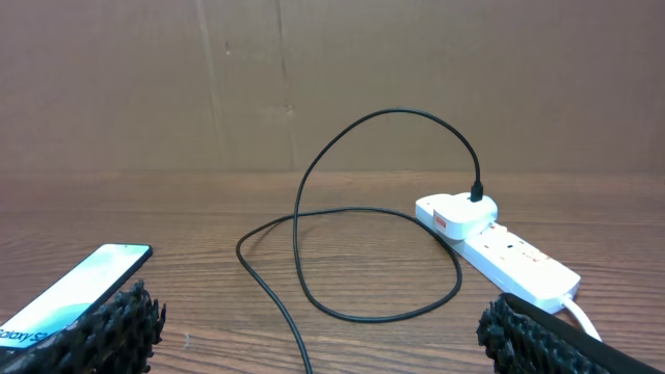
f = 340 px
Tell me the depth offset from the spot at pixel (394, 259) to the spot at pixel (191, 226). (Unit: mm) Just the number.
96

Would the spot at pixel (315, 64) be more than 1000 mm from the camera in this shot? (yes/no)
No

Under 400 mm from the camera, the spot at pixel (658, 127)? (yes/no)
No

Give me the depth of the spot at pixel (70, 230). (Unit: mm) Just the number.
506

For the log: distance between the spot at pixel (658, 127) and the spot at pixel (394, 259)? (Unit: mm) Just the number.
503

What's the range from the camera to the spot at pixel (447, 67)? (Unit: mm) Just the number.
545

